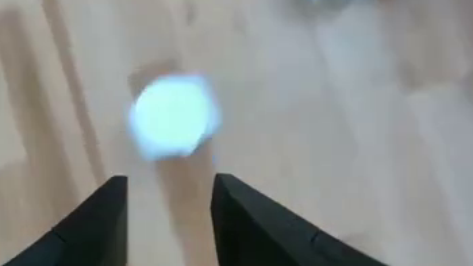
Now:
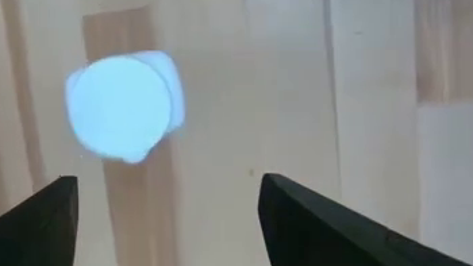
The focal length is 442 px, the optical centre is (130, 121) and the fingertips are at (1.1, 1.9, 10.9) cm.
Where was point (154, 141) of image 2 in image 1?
[196, 143]
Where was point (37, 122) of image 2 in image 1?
[103, 154]
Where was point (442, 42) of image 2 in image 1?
[410, 42]
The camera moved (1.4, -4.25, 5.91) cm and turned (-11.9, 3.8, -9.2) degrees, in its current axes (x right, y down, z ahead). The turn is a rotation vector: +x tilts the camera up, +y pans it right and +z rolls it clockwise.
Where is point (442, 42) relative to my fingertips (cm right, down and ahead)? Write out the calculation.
Match in image 1: (410, 42)
Lens distortion: small
With the camera's turn undone = (410, 42) rotated by (11.9, -3.8, 9.2) degrees = (399, -7)
Disparity in y = -7 - 42 = -49 px
Pixels from centre = -7 - 121 = -128 px
Depth = (focal length × move down - pixels from centre × move ahead) / disparity = (442 × (-4.25) - (-128) × 5.91) / (-49) = (-1878.5 - (-756.48)) / (-49) = -1122.02 / (-49) = 22.9 cm
Right of the camera = (x - centre x) × depth / focal length = (442 - 130) × 22.9 / 442 = 16.2 cm
Down from the camera = (y - centre y) × depth / focal length = (42 - 121) × 22.9 / 442 = -4.1 cm
Offset = (right, down, depth) - fingertips = (16.2, -4.1, 22.9) - (1.1, 1.9, 10.9) = (15.1, -6.0, 12.0) cm
Between the fingers? no
